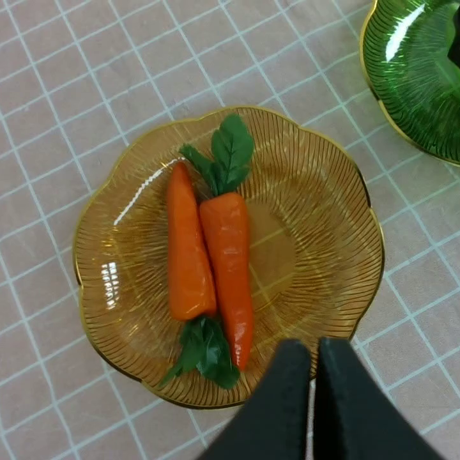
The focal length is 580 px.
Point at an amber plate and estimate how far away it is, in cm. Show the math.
Location: (317, 246)
Opposite edges: (80, 308), (370, 203)
Size in pixels = sqrt((370 - 80)^2 + (308 - 203)^2) = 308 px
True size: about 24.7 cm
Distance from the camera = focal length * true size / size in pixels = 580 * 24.7 / 308 = 46.5 cm
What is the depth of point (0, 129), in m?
0.558
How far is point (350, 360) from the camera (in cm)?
10.3
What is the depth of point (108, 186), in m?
0.486
